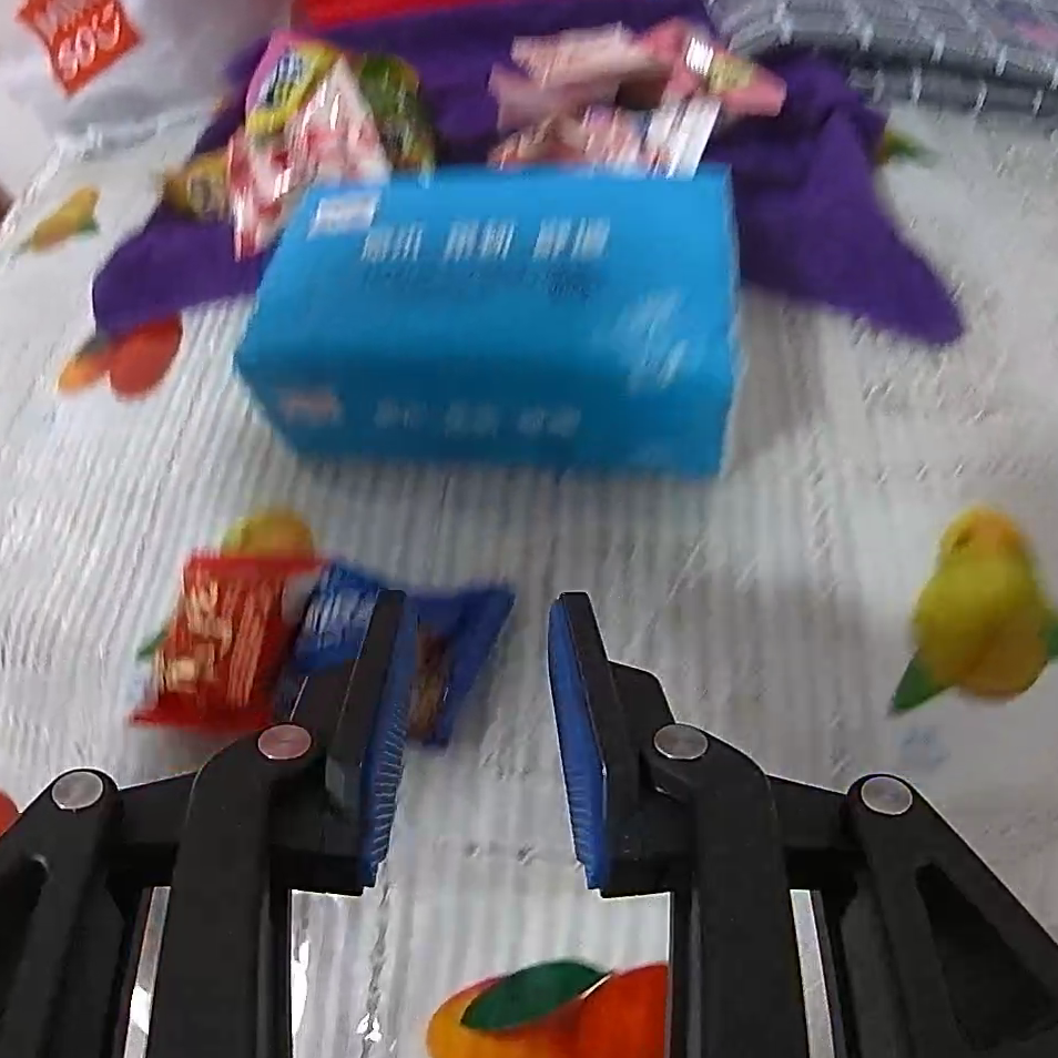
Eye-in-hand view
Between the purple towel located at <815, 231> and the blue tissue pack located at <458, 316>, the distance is 13.6 cm.
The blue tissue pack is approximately 9.9 cm in width.
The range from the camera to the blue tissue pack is 19.2 cm.
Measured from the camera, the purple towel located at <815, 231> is 21.8 cm away.
